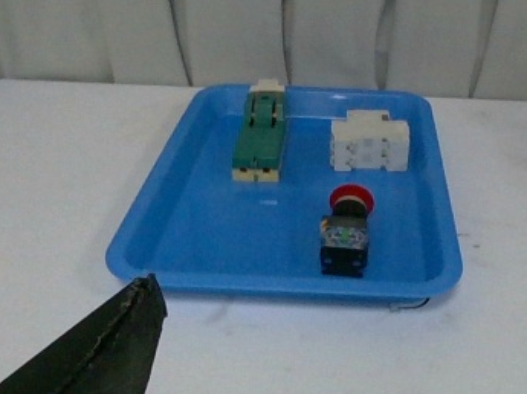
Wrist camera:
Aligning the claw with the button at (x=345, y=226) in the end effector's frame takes 7 millimetres to the left and 216 millimetres down.
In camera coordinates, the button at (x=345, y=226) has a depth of 476 millimetres.
